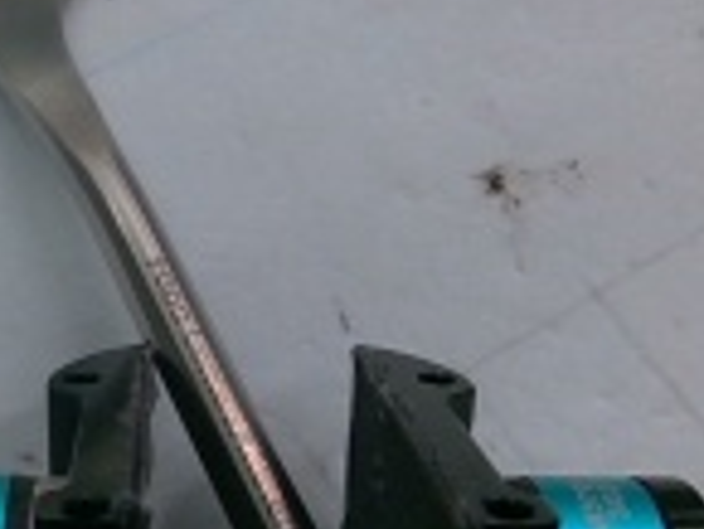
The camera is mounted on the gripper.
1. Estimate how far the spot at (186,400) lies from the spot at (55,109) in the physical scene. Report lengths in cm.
4.9 cm
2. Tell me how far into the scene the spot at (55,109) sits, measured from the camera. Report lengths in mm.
127 mm
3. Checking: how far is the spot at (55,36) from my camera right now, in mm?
133 mm
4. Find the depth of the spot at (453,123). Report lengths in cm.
13.9 cm
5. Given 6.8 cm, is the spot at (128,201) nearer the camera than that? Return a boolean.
false
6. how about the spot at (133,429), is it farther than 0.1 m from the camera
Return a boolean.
false
